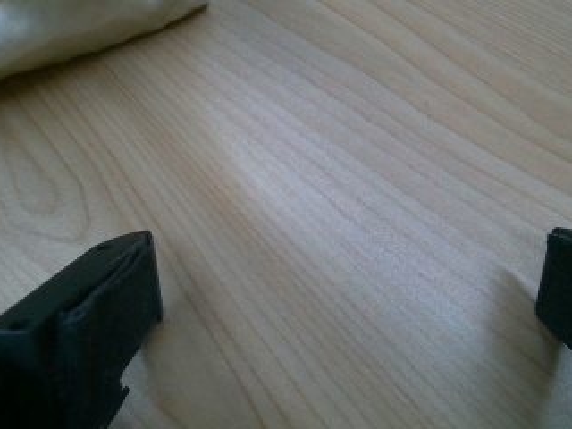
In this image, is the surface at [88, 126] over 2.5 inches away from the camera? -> Yep.
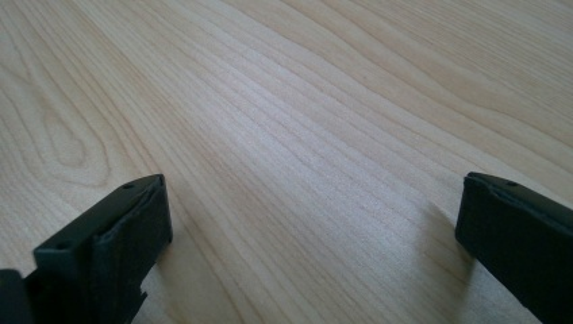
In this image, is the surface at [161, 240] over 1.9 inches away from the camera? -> Yep.
